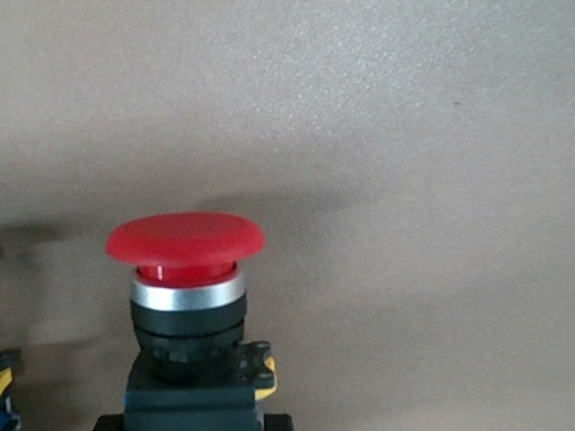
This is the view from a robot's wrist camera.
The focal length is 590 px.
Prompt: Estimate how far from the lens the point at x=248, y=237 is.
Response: Somewhere near 0.146 meters.

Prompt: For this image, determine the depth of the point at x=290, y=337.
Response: Its depth is about 0.182 meters.

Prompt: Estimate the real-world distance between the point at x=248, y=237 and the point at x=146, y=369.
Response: I get 0.044 meters.

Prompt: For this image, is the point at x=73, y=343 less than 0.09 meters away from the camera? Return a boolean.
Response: false

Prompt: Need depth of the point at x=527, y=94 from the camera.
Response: It's about 0.176 meters away.

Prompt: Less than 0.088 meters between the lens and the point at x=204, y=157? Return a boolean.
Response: false

